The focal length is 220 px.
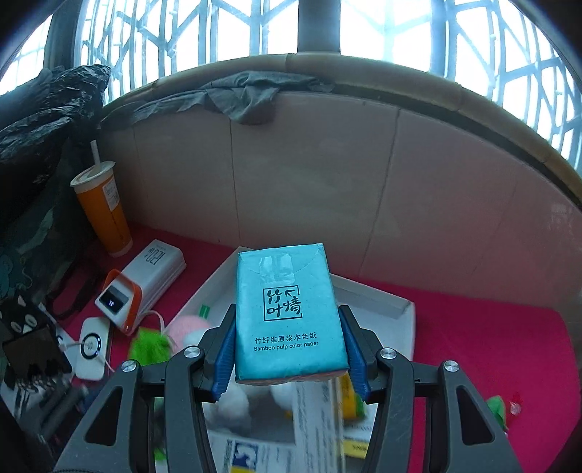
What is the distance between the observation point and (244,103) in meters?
0.21

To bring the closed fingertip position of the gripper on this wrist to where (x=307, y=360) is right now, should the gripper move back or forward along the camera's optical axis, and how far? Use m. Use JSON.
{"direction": "back", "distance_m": 0.042}

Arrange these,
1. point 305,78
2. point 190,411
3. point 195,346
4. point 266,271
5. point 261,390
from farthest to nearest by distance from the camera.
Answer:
point 305,78 → point 261,390 → point 266,271 → point 195,346 → point 190,411

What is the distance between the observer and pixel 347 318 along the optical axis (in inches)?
4.07

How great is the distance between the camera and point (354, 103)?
0.20m

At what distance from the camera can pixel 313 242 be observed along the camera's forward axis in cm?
32.6

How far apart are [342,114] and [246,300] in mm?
216

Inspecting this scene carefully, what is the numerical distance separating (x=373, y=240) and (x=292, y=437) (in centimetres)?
26.4

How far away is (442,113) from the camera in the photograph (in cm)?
18.7

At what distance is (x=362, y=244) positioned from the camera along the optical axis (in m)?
0.30

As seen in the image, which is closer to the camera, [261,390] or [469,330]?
[261,390]

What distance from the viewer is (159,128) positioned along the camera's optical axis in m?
0.26

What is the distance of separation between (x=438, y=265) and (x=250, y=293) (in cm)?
30.4

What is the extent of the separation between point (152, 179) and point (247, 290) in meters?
0.34

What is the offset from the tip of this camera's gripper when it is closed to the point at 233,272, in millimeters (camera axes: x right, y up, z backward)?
(-73, 9, -165)

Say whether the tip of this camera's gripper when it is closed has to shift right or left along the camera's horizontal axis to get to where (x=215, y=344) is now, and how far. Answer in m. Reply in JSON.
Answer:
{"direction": "left", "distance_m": 0.031}

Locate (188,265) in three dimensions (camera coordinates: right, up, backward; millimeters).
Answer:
(-160, -23, -341)

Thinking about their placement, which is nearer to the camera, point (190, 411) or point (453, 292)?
point (190, 411)

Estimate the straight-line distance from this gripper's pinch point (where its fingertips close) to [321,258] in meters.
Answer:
0.04

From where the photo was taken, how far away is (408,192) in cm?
23.9

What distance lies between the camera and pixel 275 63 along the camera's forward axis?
0.20 meters

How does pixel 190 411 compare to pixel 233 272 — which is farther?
pixel 233 272

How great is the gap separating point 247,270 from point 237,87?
0.759 ft

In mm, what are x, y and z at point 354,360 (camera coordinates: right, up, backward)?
(28, -45, -82)

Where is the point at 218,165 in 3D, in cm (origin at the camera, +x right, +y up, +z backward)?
(-9.5, 12.0, -28.6)

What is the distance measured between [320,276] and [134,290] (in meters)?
0.25

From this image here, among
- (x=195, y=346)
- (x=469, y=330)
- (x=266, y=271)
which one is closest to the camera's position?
(x=195, y=346)
